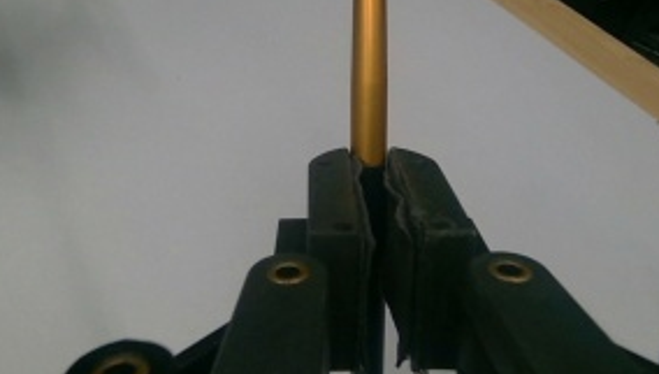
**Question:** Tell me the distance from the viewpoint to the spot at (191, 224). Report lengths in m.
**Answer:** 0.258 metres

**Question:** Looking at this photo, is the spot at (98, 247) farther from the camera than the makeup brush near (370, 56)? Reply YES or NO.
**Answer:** YES

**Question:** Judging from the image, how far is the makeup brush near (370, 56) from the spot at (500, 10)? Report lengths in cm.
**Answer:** 39.4 centimetres

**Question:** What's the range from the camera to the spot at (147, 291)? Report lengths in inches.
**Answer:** 9.1 inches

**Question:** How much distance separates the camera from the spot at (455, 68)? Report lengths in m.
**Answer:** 0.369 metres

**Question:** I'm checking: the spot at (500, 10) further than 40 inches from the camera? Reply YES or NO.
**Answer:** NO

